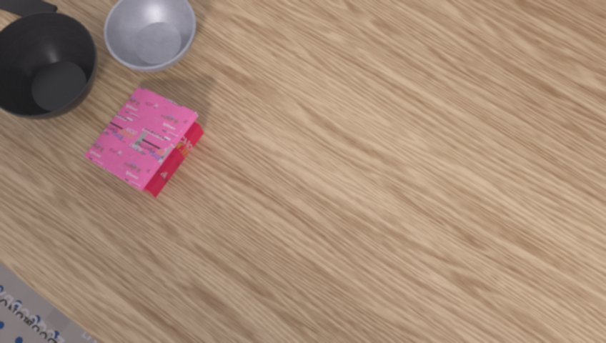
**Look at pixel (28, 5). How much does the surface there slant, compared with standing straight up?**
90 degrees

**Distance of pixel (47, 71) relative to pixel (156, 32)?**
14 cm

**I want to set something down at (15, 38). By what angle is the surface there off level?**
68 degrees

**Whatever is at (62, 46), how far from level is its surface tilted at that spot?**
54 degrees

